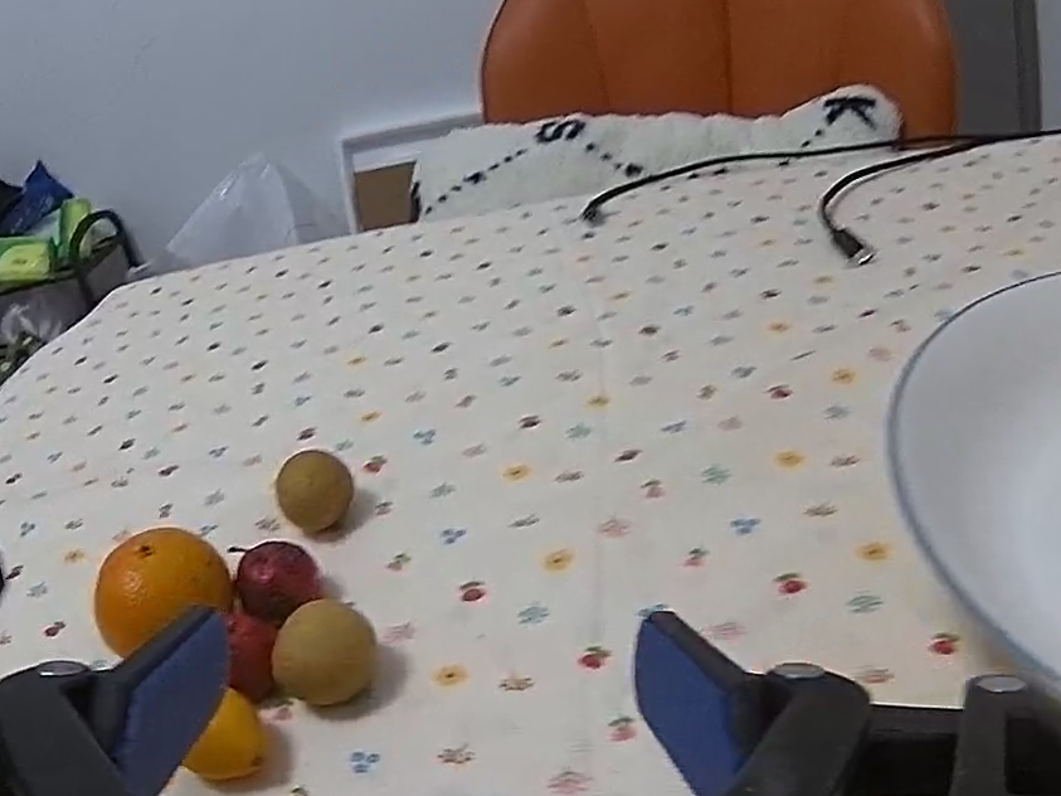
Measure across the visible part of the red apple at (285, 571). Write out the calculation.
Physical span: about 2.5 cm
Opposite edges: (239, 601), (311, 555)
Apparent span = sqrt((311 - 239)^2 + (601 - 555)^2) = 85 px
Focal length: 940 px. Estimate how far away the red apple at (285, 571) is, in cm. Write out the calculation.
Depth = focal length * physical span / apparent span = 940 * 2.5 / 85 = 27.6 cm
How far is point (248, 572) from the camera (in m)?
0.26
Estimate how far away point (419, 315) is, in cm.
43.5
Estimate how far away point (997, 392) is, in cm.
23.7
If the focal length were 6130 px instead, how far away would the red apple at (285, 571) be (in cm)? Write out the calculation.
Depth = focal length * physical span / apparent span = 6130 * 2.5 / 85 = 180.3 cm
